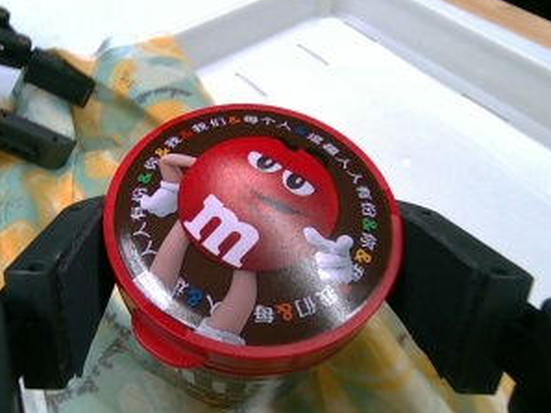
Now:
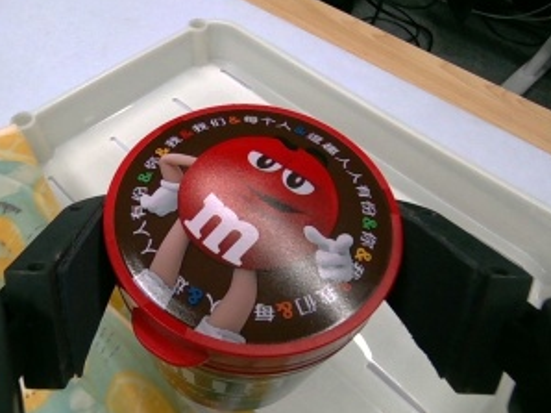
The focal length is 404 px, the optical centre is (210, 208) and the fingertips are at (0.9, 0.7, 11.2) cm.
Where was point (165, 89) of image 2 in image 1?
[285, 36]
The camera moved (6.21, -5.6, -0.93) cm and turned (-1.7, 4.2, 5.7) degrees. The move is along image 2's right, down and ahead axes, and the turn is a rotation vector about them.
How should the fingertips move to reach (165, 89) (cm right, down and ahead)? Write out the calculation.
Same point in image 1: (285, 36)
Lens distortion: small
With the camera's turn undone = (285, 36) rotated by (1.7, -4.2, -5.7) degrees = (238, 18)
Disparity in x = 238 - 165 = 73 px
Pixels from centre = 238 - 210 = 28 px
Depth = (focal length × move right - pixels from centre × move ahead) / disparity = (404 × 6.21 - 28 × (-0.93)) / 73 = (2508.84 - (-26.04)) / 73 = 2534.88 / 73 = 34.7 cm
Right of the camera = (x - centre x) × depth / focal length = (165 - 210) × 34.7 / 404 = -3.9 cm
Down from the camera = (y - centre y) × depth / focal length = (89 - 208) × 34.7 / 404 = -10.2 cm
Offset = (right, down, depth) - fingertips = (-3.9, -10.2, 34.7) - (0.9, 0.7, 11.2) = (-4.8, -10.9, 23.5) cm
Between the fingers? no
